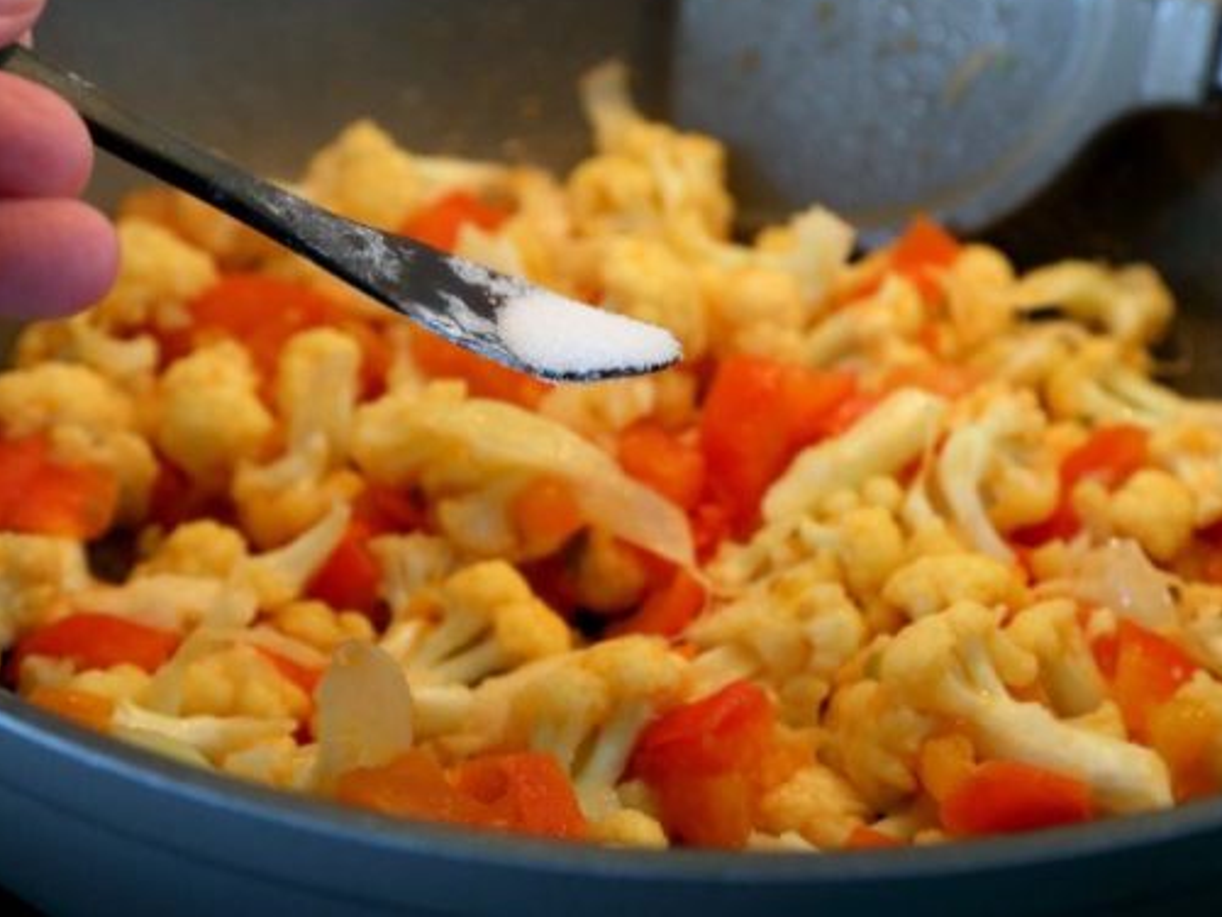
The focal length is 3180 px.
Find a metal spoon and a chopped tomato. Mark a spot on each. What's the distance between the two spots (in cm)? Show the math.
Metal spoon: at (374, 252), depth ≈ 42.8 cm
Chopped tomato: at (471, 793), depth ≈ 43.9 cm
Offset across the image ≈ 7.5 cm
Depth offset = 43.9 − 42.8 = 1.1 cm
Distance = √(offset across the image² + depth offset²) = √(7.5² + 1.1²) = 7.6 cm
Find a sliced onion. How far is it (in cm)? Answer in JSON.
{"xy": [571, 469], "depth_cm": 50.7}
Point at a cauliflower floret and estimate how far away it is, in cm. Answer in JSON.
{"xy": [503, 467], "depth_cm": 50.5}
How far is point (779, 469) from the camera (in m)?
0.535
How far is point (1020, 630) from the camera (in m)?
0.475
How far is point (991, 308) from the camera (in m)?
0.567
